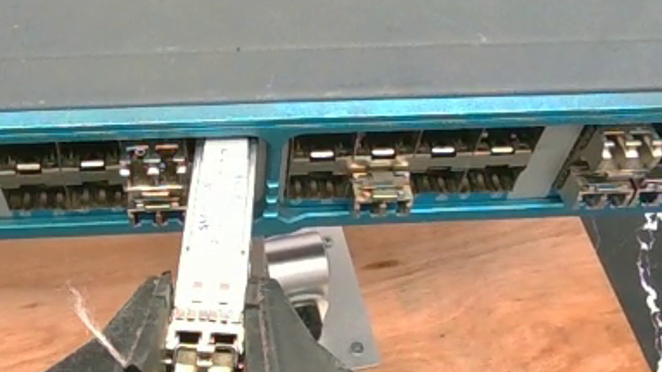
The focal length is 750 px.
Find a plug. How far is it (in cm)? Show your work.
Pixel: (213, 241)
Edges: (181, 260), (250, 265)
Size in the image = sqrt((250 - 181)^2 + (265 - 260)^2) = 69 px
True size ≈ 1.2 cm
Distance = focal length * true size / size in the image = 750 * 1.2 / 69 = 13.0 cm
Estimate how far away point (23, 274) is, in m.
0.472
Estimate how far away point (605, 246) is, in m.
0.523
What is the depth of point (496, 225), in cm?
51.1
